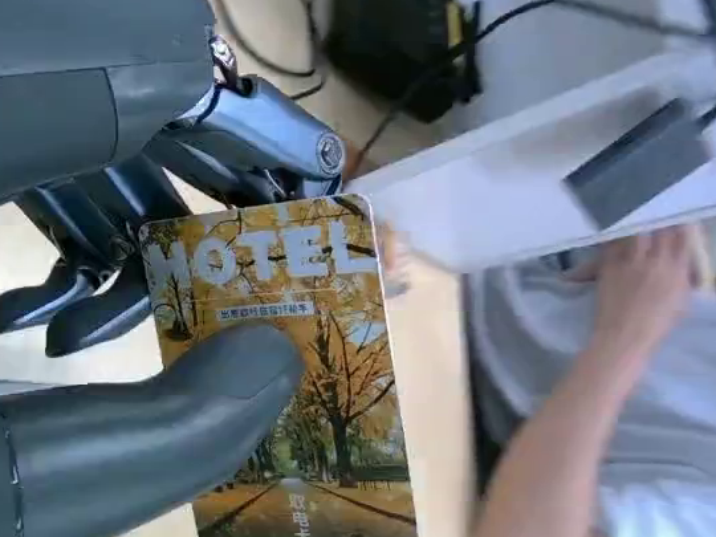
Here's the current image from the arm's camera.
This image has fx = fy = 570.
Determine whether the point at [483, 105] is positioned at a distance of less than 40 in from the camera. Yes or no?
yes

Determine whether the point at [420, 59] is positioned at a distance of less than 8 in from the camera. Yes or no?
no

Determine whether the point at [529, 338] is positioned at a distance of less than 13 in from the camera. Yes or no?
no

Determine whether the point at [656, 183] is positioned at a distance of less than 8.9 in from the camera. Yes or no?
no

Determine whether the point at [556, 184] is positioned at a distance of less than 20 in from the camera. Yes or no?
yes

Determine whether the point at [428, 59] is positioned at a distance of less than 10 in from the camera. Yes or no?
no

